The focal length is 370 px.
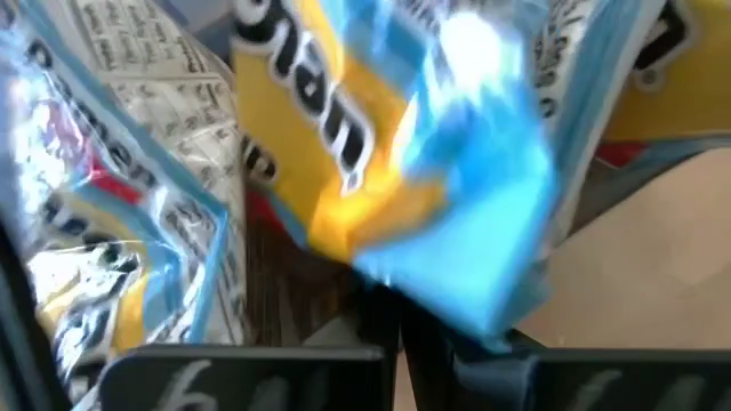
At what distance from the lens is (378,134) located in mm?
76

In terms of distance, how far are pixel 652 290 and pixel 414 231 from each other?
0.13m

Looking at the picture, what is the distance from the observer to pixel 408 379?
15.3 cm

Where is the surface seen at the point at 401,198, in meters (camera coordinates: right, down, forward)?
(0.007, -0.002, 0.072)

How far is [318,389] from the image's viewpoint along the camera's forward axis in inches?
1.41

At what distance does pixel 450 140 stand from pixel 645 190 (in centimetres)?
13.4

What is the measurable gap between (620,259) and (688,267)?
25mm

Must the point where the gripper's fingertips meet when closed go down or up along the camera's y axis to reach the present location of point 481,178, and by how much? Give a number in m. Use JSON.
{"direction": "up", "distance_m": 0.025}

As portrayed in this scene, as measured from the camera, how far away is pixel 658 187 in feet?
0.51

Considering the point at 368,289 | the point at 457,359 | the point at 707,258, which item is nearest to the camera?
the point at 457,359

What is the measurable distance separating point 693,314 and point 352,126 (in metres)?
0.16

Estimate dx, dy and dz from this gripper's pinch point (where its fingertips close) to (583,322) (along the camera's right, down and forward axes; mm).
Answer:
(78, 27, 40)

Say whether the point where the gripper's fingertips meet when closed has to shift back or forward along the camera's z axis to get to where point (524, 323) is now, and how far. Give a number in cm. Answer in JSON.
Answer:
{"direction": "forward", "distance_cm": 4.3}

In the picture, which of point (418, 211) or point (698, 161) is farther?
point (698, 161)

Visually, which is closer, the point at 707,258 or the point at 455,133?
the point at 455,133

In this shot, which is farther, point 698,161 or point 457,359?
point 698,161

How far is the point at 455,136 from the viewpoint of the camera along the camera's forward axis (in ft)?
0.22

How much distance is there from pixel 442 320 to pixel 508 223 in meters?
0.02

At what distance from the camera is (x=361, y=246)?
77 millimetres

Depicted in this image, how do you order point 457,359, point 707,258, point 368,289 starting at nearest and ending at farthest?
point 457,359 < point 368,289 < point 707,258

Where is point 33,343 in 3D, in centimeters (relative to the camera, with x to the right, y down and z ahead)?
(-14.4, 5.8, 15.8)

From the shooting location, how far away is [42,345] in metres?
0.16

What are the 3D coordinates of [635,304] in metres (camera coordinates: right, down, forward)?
(0.108, 0.039, 0.148)

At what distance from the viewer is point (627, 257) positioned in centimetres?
15.1

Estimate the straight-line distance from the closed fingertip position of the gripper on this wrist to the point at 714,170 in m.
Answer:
0.14

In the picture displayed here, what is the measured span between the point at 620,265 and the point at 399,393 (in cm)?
10.6

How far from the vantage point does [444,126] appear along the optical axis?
0.07 meters
